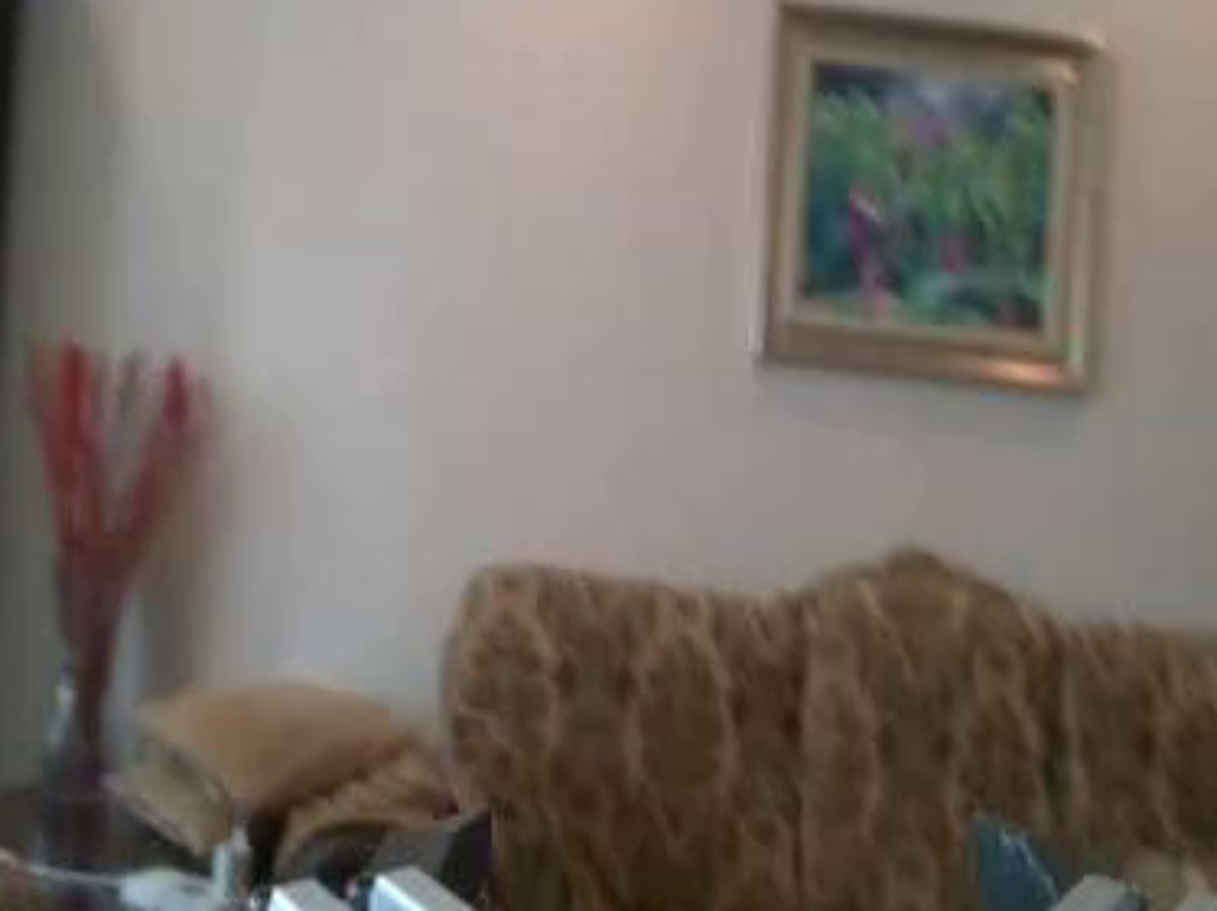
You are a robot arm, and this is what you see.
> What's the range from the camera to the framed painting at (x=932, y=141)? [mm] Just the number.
2525
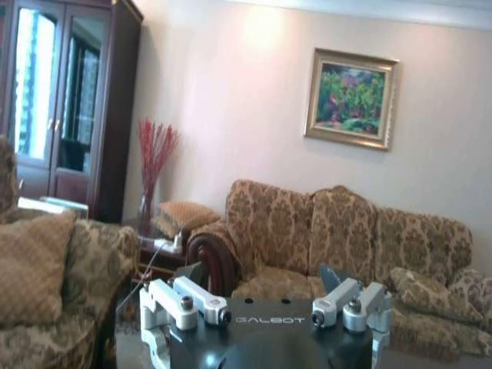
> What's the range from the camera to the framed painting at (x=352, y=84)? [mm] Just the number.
2376
